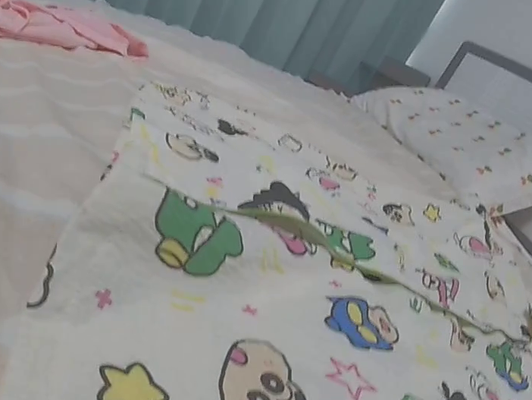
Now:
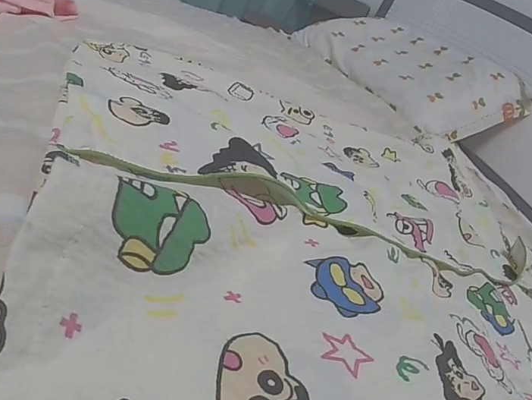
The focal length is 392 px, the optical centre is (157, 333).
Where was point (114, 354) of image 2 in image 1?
[133, 339]
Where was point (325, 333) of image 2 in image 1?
[333, 358]
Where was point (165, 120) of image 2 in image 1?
[215, 158]
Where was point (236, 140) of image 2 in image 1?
[277, 184]
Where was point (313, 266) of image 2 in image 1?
[331, 301]
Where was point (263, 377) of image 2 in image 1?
[266, 377]
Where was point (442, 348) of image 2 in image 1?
[449, 396]
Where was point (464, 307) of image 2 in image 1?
[481, 362]
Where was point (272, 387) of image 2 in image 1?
[273, 387]
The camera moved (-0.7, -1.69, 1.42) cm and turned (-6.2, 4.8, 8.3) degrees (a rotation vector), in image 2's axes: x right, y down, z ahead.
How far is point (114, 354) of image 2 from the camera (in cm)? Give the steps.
In image 1: (133, 339)
Lens distortion: small
Corrected for the turn = (133, 339) rotated by (6.2, -4.8, -8.3) degrees = (98, 302)
Parallax in y = 302 - 354 = -52 px
Pixels from centre = 302 - 333 = -31 px
Depth = (focal length * move down - pixels from centre * move ahead) / parallax = (392 * (-1.69) - (-31) * 1.42) / (-52) = (-662.48 - (-44.02)) / (-52) = -618.46 / (-52) = 11.9 cm
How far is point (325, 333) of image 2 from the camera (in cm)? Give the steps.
In image 1: (333, 358)
Lens distortion: too large to triangulate
Depth by eye ≈ 16.1 cm
